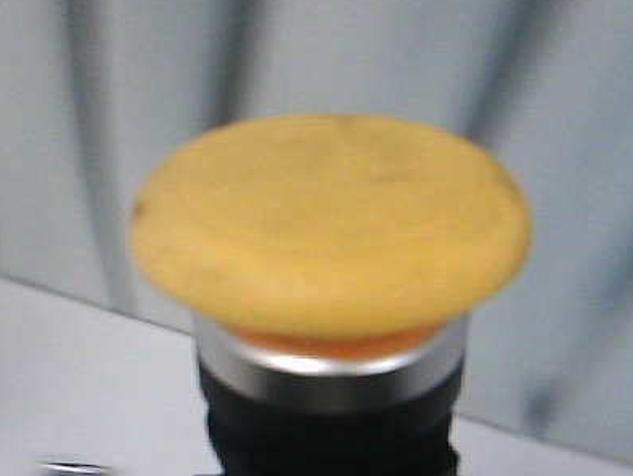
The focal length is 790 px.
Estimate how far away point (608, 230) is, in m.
0.416
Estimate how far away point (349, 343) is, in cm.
8.3
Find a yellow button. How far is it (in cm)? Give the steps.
Location: (296, 225)
Edge pixels: (132, 228), (529, 228)
Span in pixels = 529 - 132 = 397 px
Physical span ≈ 4.3 cm
Distance from the camera = focal length * physical span / span in pixels = 790 * 4.3 / 397 = 8.6 cm
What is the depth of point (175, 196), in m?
0.087
